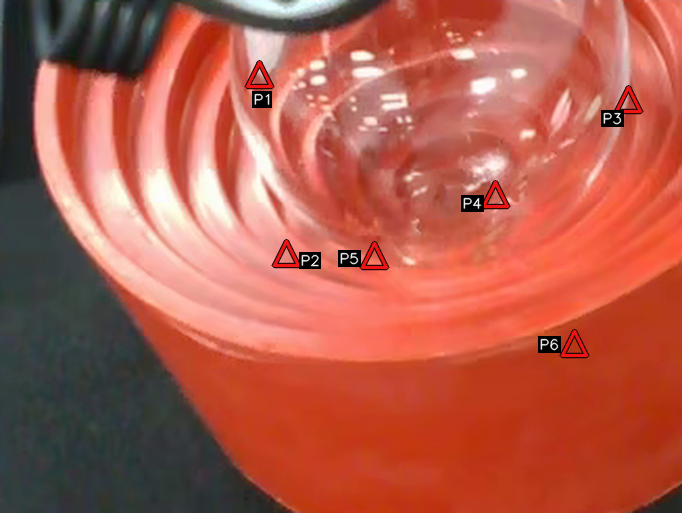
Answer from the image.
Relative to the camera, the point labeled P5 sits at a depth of 155 mm.
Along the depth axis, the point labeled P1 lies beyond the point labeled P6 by 29 mm.
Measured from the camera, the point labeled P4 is 152 mm away.
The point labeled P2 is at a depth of 155 mm.
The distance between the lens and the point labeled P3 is 153 mm.
